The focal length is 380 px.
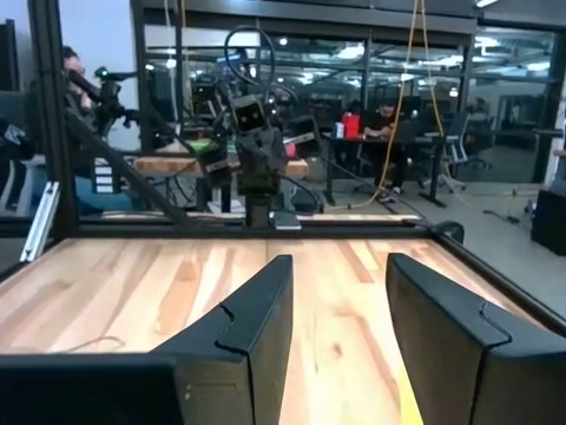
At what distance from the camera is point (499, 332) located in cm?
6.2

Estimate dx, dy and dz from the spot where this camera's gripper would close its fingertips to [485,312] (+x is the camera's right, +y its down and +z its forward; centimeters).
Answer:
(1.9, 0.1, -3.9)

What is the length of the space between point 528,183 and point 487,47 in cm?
185.8

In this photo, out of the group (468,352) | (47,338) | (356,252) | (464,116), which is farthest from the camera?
(464,116)

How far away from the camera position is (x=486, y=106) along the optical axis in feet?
15.528

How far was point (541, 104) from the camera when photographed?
4695mm

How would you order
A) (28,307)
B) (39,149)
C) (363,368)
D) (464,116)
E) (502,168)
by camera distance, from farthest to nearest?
(502,168) > (464,116) > (39,149) > (28,307) > (363,368)

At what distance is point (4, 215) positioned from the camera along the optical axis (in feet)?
2.614

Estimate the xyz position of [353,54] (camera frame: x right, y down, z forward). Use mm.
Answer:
(843, -1877, 4514)

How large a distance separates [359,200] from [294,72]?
5.654 ft

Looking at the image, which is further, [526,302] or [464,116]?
[464,116]

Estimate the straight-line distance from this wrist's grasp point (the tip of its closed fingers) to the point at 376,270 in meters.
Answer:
0.546

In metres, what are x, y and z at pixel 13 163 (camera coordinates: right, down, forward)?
(-0.545, -0.099, 0.816)

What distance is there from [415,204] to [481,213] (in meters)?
0.759

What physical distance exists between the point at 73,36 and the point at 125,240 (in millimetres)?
3734

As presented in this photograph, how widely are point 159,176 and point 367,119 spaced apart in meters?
3.143

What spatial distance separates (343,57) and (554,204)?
2.789m

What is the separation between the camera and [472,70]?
4.635 metres

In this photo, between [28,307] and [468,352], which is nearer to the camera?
[468,352]

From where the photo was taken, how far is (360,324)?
47.2 cm

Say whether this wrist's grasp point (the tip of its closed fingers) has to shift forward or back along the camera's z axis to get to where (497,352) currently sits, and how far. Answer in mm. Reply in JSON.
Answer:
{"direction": "back", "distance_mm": 50}

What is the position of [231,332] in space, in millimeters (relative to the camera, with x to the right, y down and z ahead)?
(-8, 20, 66)

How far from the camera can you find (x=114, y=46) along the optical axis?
12.158 feet

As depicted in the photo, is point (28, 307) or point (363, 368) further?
point (28, 307)

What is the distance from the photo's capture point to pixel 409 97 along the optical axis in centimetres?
456.2

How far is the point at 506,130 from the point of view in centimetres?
478.7

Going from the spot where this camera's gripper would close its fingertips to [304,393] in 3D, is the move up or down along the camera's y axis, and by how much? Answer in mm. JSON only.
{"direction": "down", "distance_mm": 151}
